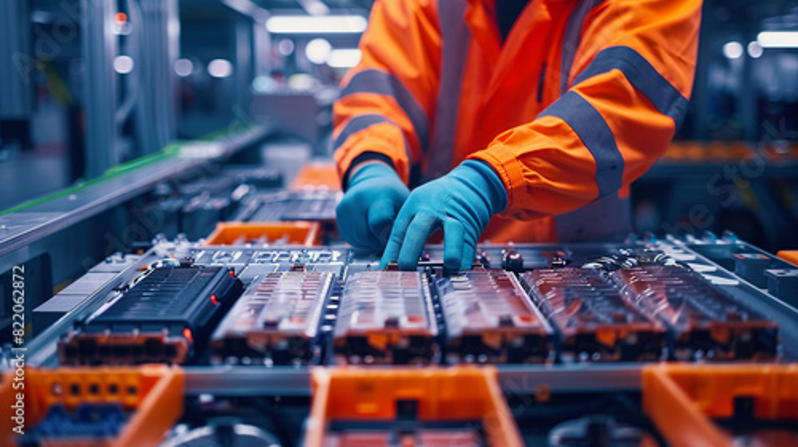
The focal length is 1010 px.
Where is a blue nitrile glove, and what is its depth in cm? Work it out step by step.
Position in the image: (447, 213)
Opposite edges: (382, 267), (497, 176)
Apparent size = √((497 - 382)² + (267 - 176)²) = 147 px
Physical size ≈ 17.4 cm
Depth = focal length × physical size / apparent size = 1010 × 17.4 / 147 = 119.6 cm
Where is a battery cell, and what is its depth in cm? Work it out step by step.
Position in the image: (155, 318)
Opposite edges: (59, 358), (240, 281)
Apparent size = √((240 - 59)² + (358 - 281)²) = 197 px
Physical size ≈ 18.5 cm
Depth = focal length × physical size / apparent size = 1010 × 18.5 / 197 = 94.8 cm
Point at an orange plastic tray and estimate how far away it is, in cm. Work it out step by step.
Position in the image: (264, 232)
Opposite edges: (208, 237), (318, 232)
Apparent size = √((318 - 208)² + (237 - 232)²) = 110 px
Physical size ≈ 16.3 cm
Depth = focal length × physical size / apparent size = 1010 × 16.3 / 110 = 149.7 cm
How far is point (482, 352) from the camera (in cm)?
93.2
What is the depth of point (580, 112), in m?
1.22
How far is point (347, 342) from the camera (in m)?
0.93
